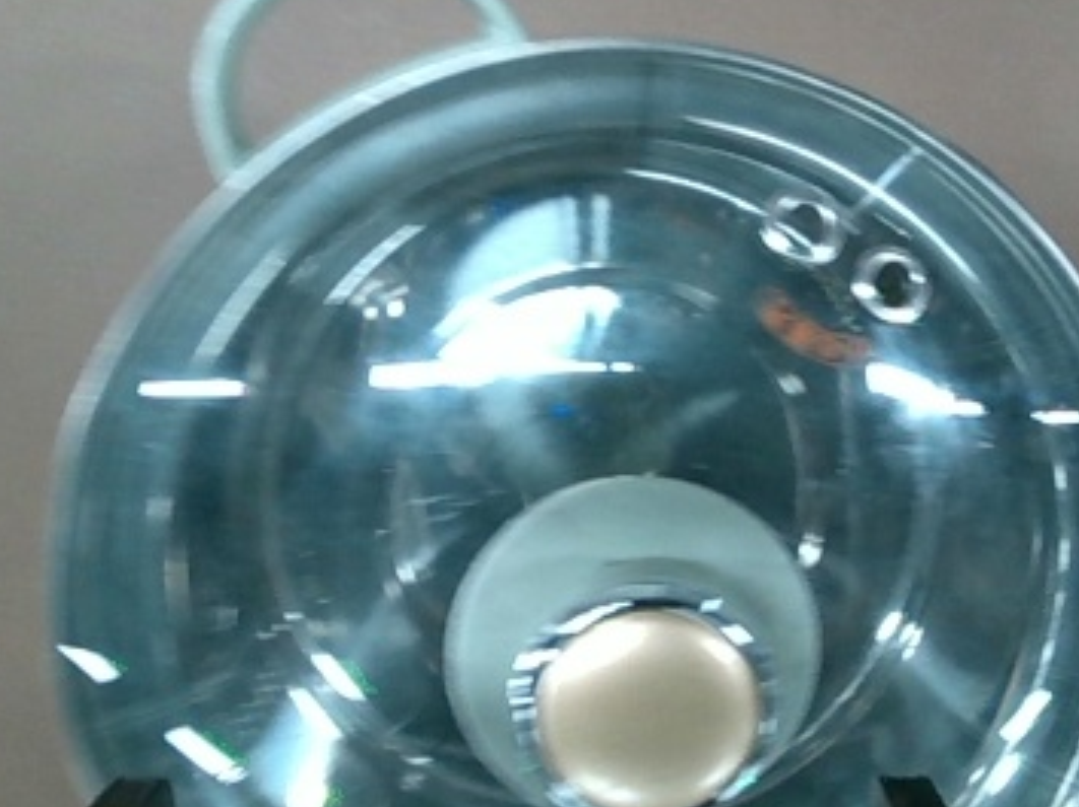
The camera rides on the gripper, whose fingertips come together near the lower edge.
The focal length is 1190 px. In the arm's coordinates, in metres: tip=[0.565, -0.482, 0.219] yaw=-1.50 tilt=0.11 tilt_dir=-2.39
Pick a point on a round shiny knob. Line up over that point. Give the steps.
Round shiny knob: at (647, 701)
Spot straight below the gripper: (525, 695)
Gap right in the picture ≈ 0.021 m
Gap up in the picture ≈ 0.000 m
Picture right, in the arm's axes = (cos(yaw), sin(yaw)) = (cos(-1.50), sin(-1.50)) = (0.071, -0.997)
Picture up, in the arm's axes = (-sin(yaw), cos(yaw)) = (0.997, 0.071)
Move = gap right * picture right + gap up * picture up = 0.021 * (0.071, -0.997) + 0.000 * (0.997, 0.071) = (0.001, -0.021) m
New position = tip + move = (0.565, -0.482) + (0.001, -0.021) = (0.566, -0.503) m
Distance to move = sqrt(0.001^2 + (-0.021)^2) = 0.021 m
Lined up before moving (within 0.02 m)? 0.021 >= 0.02, so no
